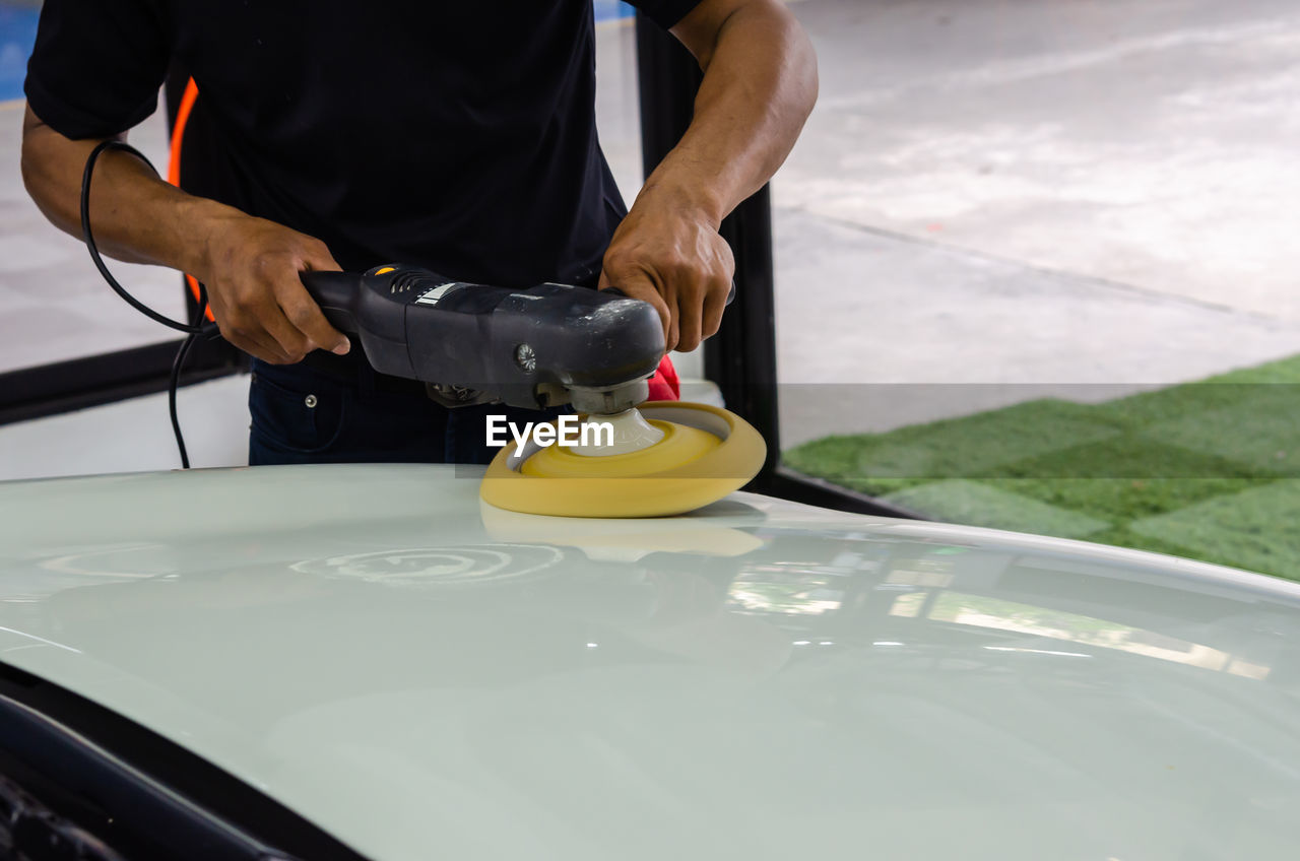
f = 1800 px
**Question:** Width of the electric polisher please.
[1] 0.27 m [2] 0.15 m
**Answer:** [2] 0.15 m

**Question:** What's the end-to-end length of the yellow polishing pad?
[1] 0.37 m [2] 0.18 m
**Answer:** [2] 0.18 m

